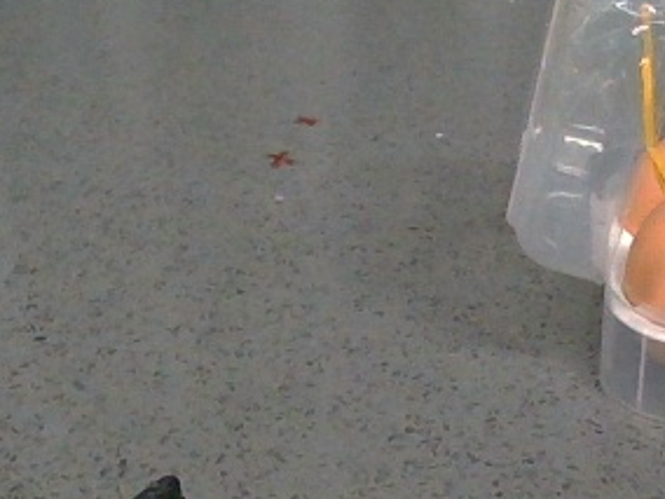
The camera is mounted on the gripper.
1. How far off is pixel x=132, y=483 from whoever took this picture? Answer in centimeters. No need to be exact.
25 centimeters
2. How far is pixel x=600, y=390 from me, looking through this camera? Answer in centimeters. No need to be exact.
27 centimeters
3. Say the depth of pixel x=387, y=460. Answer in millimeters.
248 millimeters
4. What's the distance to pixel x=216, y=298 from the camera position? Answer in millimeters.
325 millimeters
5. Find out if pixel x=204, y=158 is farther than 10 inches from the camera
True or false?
true
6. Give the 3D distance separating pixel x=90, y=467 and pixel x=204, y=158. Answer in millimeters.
204 millimeters
